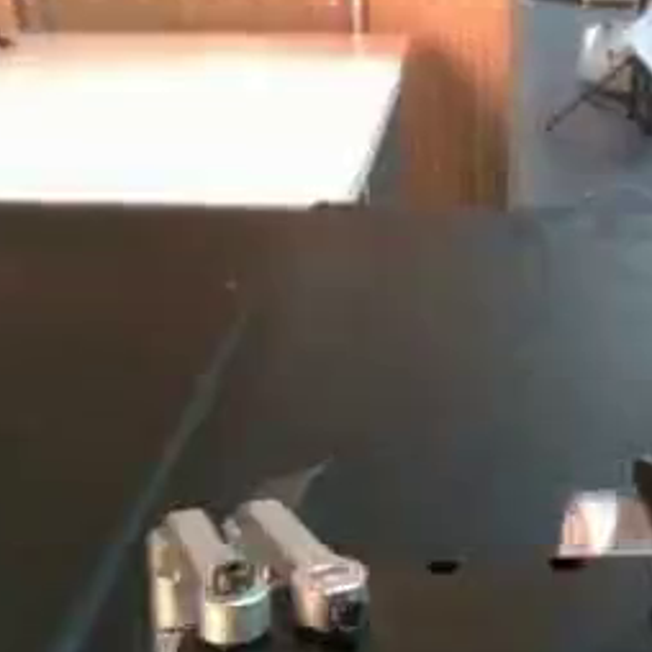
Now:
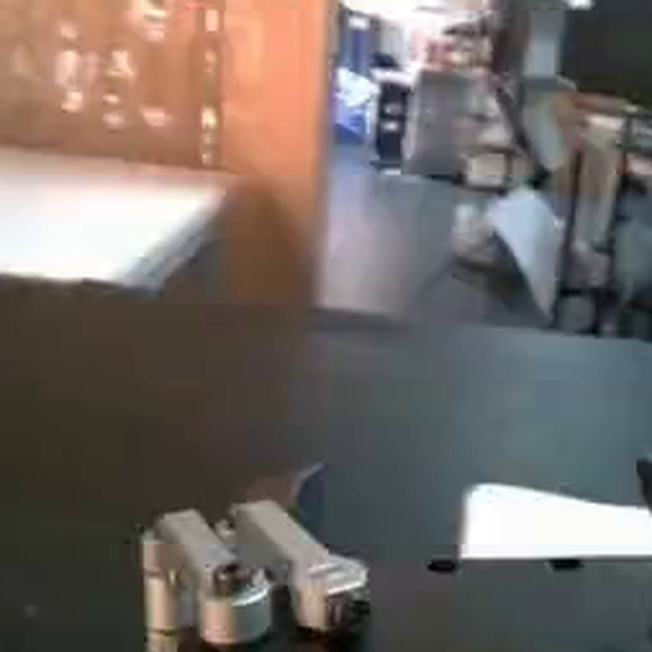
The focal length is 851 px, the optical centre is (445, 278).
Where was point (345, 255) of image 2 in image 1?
hidden
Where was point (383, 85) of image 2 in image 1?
out of view
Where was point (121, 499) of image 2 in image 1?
[508, 544]
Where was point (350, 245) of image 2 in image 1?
hidden
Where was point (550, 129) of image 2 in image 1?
out of view
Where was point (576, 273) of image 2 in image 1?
out of view
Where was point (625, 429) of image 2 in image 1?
out of view
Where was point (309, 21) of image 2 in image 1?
out of view
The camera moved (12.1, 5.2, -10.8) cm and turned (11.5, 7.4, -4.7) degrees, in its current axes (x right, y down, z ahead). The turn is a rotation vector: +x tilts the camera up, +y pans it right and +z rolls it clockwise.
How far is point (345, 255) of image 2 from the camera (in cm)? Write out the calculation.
In image 1: hidden, so can't triangulate
Depth ≈ 409.7 cm
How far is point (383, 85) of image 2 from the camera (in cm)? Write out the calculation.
In image 1: out of view, so can't triangulate
Depth ≈ 697.1 cm
